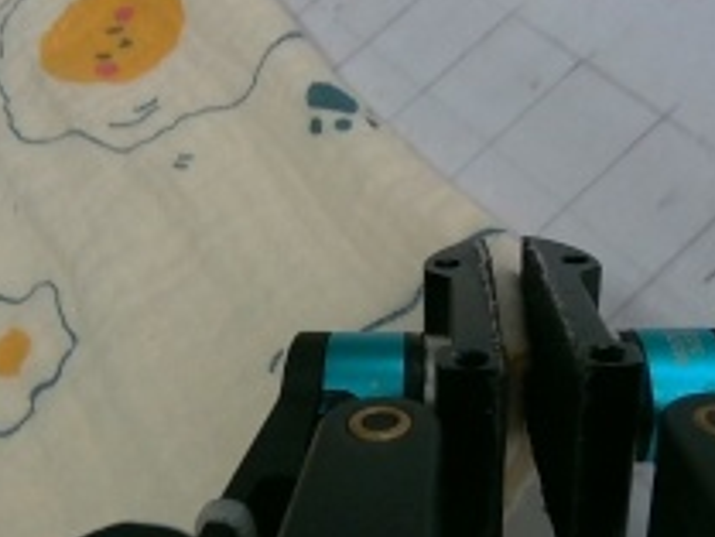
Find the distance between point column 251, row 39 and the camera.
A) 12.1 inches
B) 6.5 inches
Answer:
B
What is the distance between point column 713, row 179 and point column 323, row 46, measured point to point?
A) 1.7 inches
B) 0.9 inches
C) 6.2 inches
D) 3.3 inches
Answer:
D
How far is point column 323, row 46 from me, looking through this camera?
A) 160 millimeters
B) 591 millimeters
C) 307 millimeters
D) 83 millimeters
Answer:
A
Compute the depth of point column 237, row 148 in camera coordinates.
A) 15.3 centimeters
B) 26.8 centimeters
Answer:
A
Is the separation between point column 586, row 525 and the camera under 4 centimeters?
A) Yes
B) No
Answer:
B
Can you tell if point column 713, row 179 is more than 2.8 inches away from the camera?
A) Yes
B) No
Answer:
A
